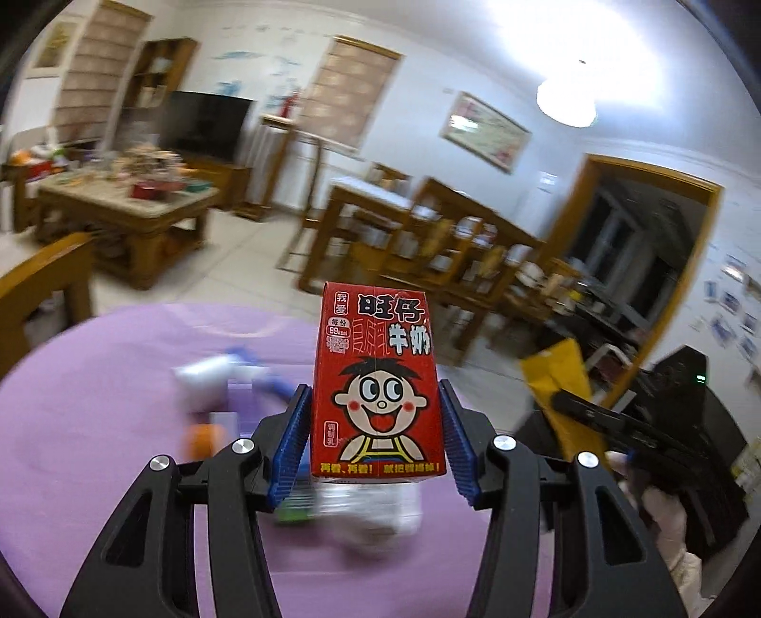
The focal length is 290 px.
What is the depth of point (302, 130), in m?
2.806
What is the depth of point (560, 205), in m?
3.050
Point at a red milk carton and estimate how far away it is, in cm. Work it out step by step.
Pixel: (376, 415)
Edges: (314, 382), (437, 382)
Size in pixels = 437 − 314 = 123 px
Real size ≈ 4.8 cm
Depth = focal length × real size / size in pixels = 290 × 4.8 / 123 = 11.3 cm
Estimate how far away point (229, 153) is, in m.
2.497
